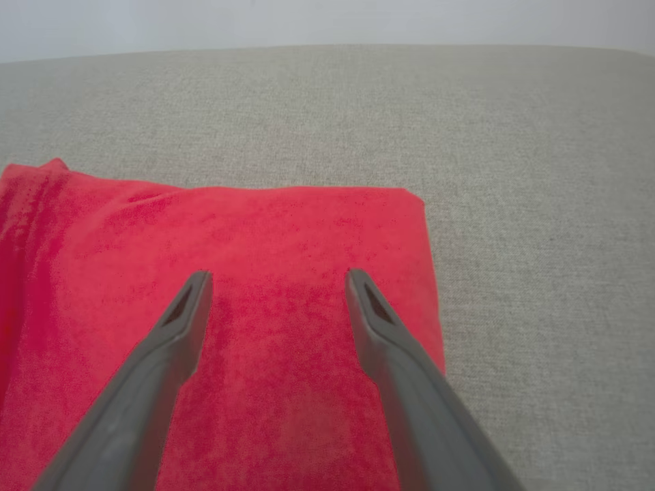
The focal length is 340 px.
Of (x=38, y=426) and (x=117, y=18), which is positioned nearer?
(x=38, y=426)

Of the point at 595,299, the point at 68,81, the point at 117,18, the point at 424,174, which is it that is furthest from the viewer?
the point at 117,18

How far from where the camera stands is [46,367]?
12.9 centimetres

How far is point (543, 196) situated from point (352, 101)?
0.15 metres

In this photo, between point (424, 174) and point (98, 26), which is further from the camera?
point (98, 26)

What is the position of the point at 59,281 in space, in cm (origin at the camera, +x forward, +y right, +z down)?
(14.5, -12.8, 1.7)

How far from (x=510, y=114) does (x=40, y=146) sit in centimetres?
34.9

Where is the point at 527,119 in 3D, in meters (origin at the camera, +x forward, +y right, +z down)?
(0.263, 0.143, -0.090)

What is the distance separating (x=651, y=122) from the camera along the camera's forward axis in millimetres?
273

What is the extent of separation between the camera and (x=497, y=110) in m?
0.27

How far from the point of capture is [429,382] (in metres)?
0.07

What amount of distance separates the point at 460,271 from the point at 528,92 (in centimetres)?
19.3

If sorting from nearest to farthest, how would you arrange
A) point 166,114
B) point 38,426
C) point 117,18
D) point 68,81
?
point 38,426 → point 166,114 → point 68,81 → point 117,18

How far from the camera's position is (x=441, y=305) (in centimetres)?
16.9

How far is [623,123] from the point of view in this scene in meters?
0.27

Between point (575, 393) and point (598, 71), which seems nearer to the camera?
point (575, 393)

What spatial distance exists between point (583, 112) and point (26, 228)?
0.37m

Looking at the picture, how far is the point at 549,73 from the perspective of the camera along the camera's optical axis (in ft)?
1.01

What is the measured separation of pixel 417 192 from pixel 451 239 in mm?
37

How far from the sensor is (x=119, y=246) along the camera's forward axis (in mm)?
155

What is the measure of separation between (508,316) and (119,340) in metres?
0.18

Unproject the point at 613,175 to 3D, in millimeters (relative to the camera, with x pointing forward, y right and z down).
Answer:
(230, 180, -44)

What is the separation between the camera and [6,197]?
0.506ft
